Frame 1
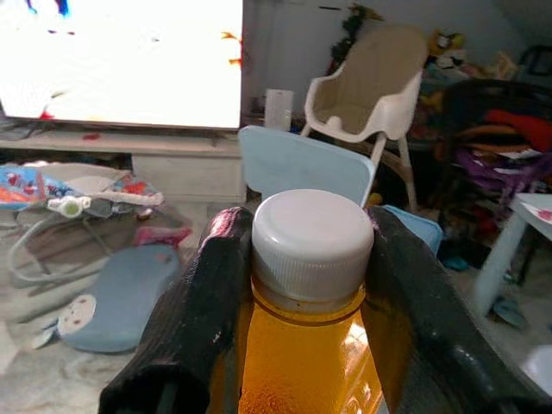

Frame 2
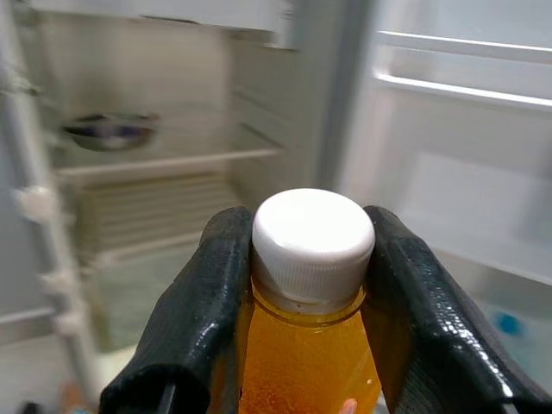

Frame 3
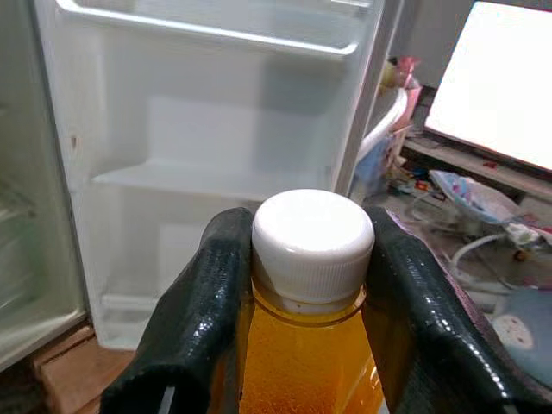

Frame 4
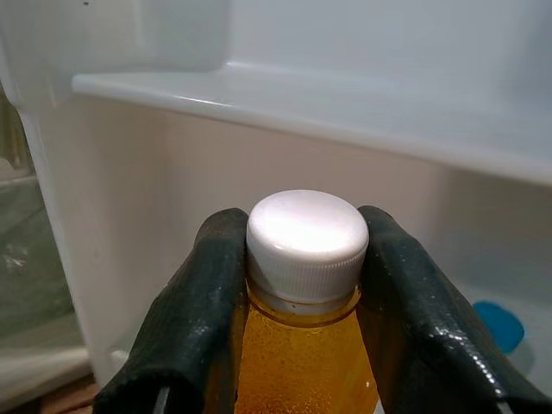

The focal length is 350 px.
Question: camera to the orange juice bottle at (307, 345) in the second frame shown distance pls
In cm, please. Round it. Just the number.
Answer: 8

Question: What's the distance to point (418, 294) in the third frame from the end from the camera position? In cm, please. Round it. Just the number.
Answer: 6

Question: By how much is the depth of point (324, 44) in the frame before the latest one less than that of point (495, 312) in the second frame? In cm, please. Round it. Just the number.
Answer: 12

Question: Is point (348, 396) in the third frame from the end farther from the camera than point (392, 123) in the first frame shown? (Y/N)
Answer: N

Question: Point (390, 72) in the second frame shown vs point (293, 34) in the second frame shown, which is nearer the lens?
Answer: point (390, 72) in the second frame shown

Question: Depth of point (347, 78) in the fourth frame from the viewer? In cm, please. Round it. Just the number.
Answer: 19

